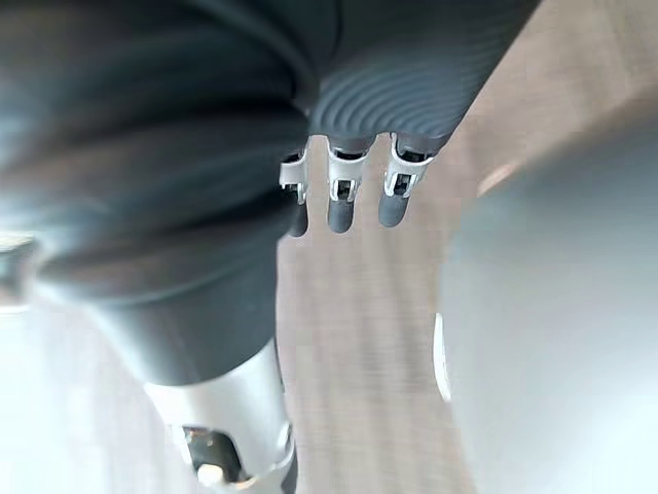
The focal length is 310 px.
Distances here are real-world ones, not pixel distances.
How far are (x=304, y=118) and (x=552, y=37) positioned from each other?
0.649 meters

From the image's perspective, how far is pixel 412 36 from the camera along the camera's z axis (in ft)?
0.216

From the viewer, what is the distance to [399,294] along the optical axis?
1.930 ft

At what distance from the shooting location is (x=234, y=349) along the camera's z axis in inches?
2.68

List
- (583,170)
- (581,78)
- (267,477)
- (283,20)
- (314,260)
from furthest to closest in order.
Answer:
(314,260), (581,78), (583,170), (267,477), (283,20)

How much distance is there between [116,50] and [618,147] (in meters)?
0.136

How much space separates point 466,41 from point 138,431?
119.2 centimetres

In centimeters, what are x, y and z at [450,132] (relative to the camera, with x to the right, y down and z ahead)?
(4.5, -4.4, 10.7)

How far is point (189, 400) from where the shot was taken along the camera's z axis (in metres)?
0.067

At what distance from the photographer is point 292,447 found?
9.0 centimetres

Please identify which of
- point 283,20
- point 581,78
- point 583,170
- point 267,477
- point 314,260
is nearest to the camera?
point 283,20

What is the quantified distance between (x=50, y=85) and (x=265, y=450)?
3.21 inches

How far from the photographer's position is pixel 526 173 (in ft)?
0.389

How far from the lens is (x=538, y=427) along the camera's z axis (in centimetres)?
10.0

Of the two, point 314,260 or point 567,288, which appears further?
point 314,260

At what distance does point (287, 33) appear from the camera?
55 mm

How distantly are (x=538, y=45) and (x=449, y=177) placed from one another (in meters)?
0.241

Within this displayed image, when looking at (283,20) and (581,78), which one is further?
(581,78)

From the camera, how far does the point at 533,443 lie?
0.329 feet

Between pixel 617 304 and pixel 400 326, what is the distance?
51.2cm

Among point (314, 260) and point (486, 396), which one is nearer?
point (486, 396)

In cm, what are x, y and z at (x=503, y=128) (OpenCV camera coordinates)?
(30.3, -21.9, 52.0)

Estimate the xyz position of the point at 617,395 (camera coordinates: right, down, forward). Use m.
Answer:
(0.083, 0.038, 0.086)
